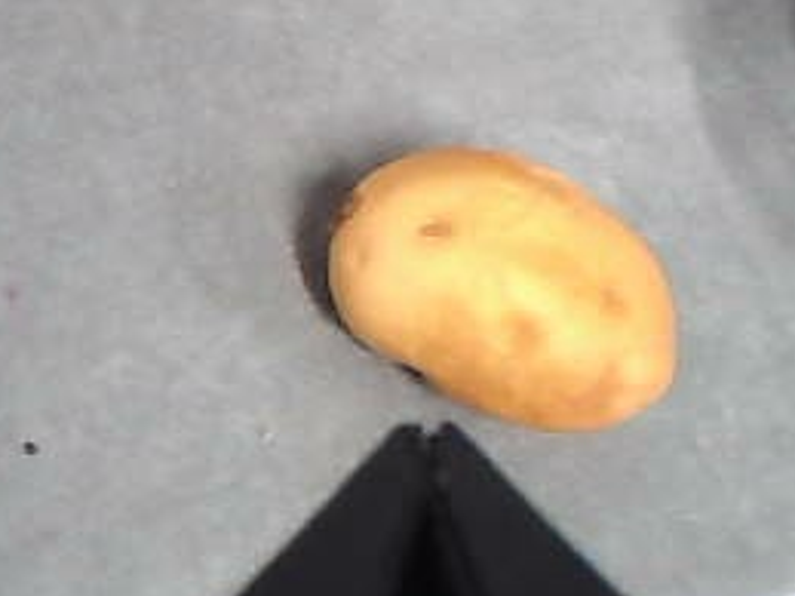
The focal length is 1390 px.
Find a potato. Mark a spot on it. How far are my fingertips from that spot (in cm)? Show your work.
Where the fingertips would meet: pixel (436, 525), depth ≈ 12.3 cm
Potato: pixel (480, 265), depth ≈ 34.2 cm
Forward = object depth - fingertip depth = 34.2 - 12.3 = 21.9 cm
Right of the fingertips ≈ 1.3 cm
Down from the fingertips ≈ -1.1 cm
Straight-line distance = √(forward² + right² + down²) = √(21.9² + 1.3² + (-1.1)²) = 22.0 cm
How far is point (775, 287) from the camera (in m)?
0.45
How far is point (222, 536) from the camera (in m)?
0.33
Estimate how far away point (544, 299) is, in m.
0.34
